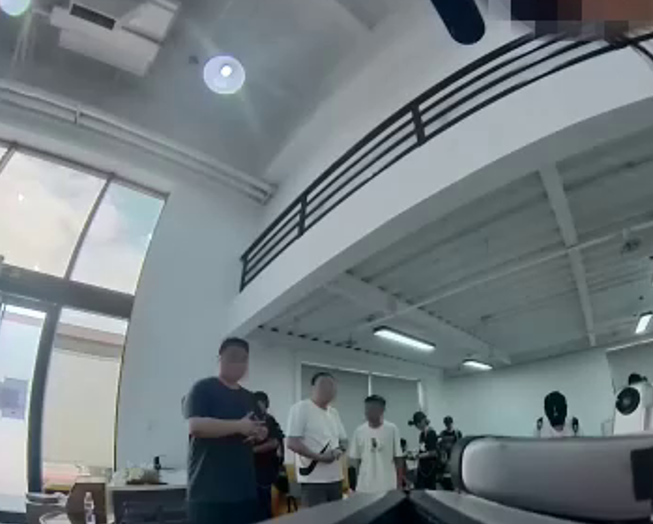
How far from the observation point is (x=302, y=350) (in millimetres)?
4229

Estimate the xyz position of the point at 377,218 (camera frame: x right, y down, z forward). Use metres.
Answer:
(0.318, -0.293, 1.878)

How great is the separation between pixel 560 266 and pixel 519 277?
1.421 feet

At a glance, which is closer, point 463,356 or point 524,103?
point 524,103

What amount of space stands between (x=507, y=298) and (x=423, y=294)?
1.039 m

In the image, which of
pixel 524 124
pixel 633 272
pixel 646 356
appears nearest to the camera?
pixel 524 124

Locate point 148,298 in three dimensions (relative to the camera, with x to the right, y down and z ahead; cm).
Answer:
(-217.0, 32.8, 336.3)

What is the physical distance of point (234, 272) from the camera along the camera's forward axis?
4106 millimetres

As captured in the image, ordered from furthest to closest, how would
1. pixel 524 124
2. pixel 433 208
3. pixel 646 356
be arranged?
pixel 646 356 → pixel 433 208 → pixel 524 124

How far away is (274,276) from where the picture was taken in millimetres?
2817

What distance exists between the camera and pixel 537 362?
4211 millimetres

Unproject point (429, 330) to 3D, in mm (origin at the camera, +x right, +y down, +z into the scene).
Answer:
(1486, 959, 3852)

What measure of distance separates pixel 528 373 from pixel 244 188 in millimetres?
6029

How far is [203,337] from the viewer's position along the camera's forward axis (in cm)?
347.5

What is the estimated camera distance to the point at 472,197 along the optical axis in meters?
1.526

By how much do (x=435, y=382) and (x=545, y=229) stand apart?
185.74 inches

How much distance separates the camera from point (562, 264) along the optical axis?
2.184 m

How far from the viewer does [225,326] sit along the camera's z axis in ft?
11.794

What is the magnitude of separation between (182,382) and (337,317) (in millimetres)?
2054

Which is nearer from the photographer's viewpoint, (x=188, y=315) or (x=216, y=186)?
(x=188, y=315)

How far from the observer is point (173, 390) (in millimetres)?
3002

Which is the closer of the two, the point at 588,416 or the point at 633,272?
the point at 633,272

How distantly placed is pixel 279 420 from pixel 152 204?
11.441 ft
